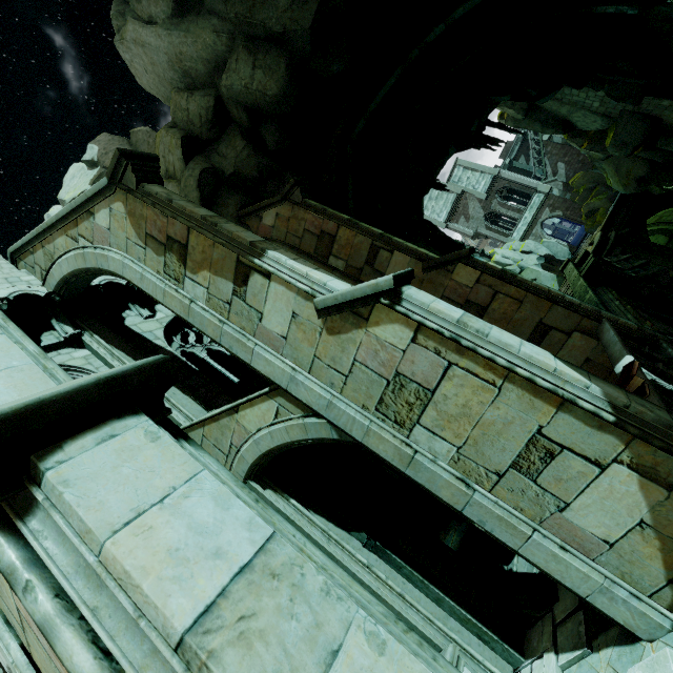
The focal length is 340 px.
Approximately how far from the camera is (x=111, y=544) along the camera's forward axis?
3.92 ft

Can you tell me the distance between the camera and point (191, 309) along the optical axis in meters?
6.99

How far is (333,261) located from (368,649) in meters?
11.2

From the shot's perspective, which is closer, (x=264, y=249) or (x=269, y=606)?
(x=269, y=606)

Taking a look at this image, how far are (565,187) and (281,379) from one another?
4804cm

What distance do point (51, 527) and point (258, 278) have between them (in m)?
4.97

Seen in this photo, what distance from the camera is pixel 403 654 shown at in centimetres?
118

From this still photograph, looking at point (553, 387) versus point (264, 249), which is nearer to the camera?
point (553, 387)

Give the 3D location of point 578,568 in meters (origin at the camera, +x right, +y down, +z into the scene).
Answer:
(3.19, 3.06, 4.43)

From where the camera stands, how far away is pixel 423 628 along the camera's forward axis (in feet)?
21.1

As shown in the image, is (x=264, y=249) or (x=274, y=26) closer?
(x=264, y=249)

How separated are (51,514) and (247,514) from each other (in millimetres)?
726

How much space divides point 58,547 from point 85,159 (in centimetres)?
2167

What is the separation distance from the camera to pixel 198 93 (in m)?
12.7

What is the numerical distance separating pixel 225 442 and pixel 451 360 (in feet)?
18.9

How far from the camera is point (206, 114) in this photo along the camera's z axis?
12844mm

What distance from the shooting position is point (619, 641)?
15.2ft

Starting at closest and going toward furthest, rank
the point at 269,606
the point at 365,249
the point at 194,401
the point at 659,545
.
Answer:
the point at 269,606
the point at 659,545
the point at 194,401
the point at 365,249

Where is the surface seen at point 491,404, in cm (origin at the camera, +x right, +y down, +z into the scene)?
(207, 90, 449)

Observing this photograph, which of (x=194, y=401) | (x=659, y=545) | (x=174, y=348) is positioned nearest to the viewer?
(x=659, y=545)

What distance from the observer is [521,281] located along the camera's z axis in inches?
358

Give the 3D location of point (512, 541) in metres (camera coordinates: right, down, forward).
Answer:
(2.51, 2.92, 4.80)

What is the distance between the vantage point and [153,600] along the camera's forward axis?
3.63 ft
